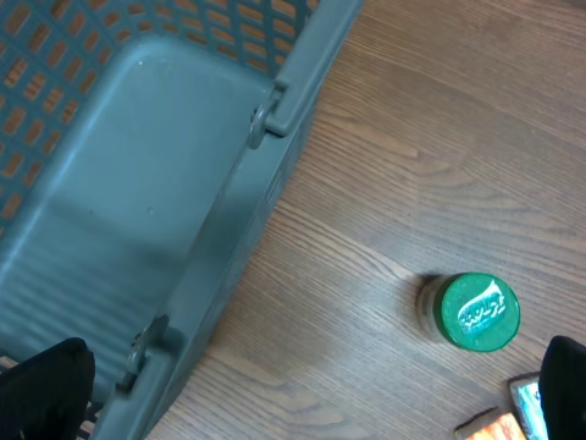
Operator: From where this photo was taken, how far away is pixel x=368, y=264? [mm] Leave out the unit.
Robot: 416
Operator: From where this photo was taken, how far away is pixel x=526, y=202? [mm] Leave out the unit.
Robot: 419
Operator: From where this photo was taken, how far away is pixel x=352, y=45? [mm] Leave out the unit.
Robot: 464
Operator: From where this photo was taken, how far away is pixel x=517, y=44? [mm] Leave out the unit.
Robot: 454
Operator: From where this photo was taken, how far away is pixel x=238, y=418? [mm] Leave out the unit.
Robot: 396
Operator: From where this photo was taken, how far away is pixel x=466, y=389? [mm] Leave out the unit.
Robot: 388
